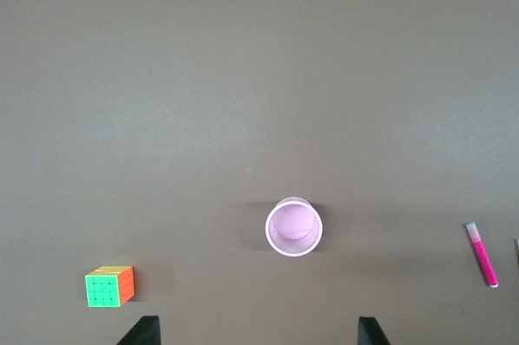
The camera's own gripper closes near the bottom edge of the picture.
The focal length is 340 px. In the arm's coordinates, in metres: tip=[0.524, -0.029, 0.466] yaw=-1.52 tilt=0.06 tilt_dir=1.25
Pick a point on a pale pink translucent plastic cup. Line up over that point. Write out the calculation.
Pale pink translucent plastic cup: pixel (293, 226)
Spot straight below the gripper: (288, 229)
Offset right in the picture ≈ 0.010 m
Offset up in the picture ≈ 0.005 m
Picture right, in the arm's axes = (cos(yaw), sin(yaw)) = (cos(-1.52), sin(-1.52)) = (0.051, -0.999)
Picture up, in the arm's axes = (-sin(yaw), cos(yaw)) = (0.999, 0.051)
Move = offset right * picture right + offset up * picture up = 0.010 * (0.051, -0.999) + 0.005 * (0.999, 0.051) = (0.006, -0.010) m
Goal = tip + move = (0.524, -0.029) + (0.006, -0.010) = (0.530, -0.039) m
Length of the move = sqrt(0.006^2 + (-0.010)^2) = 0.012 m
Lined up already (within 0.02 m)? 0.012 < 0.02, so yes
